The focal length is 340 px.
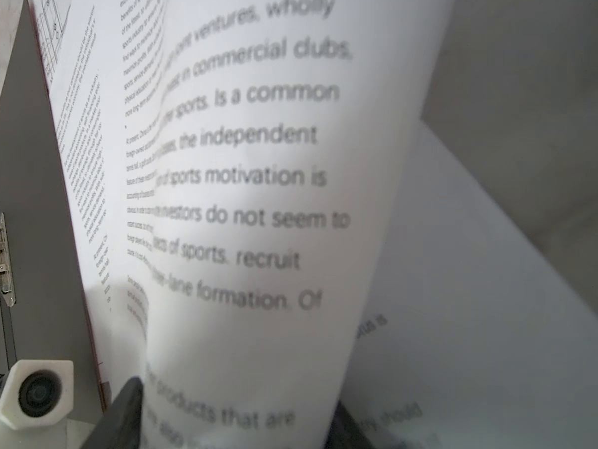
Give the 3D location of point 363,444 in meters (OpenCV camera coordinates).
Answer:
(0.012, 0.042, 0.076)

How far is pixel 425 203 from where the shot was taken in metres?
0.08

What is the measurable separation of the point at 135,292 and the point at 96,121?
93 mm

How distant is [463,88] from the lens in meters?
0.08

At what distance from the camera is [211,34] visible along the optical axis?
5.9cm

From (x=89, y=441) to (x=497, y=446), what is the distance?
83 millimetres

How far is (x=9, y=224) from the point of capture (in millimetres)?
309

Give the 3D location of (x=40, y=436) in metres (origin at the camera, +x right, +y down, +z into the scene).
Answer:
(-0.135, 0.105, 0.157)

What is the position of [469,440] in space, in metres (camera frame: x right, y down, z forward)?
(0.034, 0.042, 0.083)

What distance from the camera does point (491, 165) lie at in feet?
0.25

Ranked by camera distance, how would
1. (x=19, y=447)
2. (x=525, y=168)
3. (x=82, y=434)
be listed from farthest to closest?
1. (x=82, y=434)
2. (x=19, y=447)
3. (x=525, y=168)

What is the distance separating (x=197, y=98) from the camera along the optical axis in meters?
0.06

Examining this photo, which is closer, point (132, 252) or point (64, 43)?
point (132, 252)

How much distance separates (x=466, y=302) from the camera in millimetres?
80

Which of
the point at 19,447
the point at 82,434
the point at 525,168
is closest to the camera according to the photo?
the point at 525,168

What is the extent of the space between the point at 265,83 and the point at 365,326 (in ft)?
0.21

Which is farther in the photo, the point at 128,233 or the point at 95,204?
the point at 95,204

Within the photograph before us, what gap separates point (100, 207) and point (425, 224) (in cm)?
16.7

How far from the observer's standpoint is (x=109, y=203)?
0.17 meters

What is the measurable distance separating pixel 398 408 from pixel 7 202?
40.8 cm

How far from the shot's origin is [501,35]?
72mm

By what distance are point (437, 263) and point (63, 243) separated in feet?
0.78

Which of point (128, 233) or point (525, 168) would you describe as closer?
point (525, 168)
